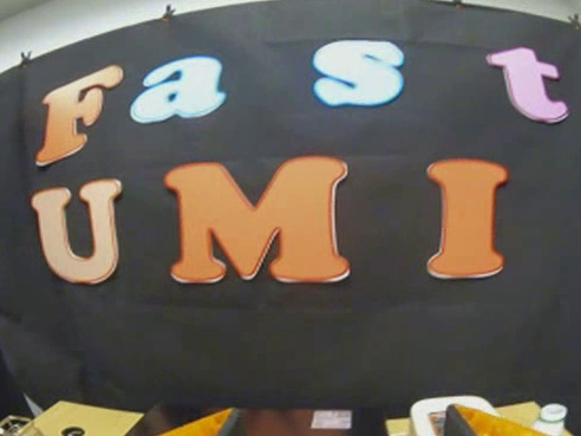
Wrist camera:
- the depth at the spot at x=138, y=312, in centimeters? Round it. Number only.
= 88
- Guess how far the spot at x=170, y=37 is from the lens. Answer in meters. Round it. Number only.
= 0.90
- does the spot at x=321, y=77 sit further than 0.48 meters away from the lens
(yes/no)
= yes
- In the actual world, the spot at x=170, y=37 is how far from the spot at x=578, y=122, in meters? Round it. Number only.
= 1.08
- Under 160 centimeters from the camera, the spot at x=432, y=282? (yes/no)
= yes
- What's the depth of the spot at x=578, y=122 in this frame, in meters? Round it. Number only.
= 0.77
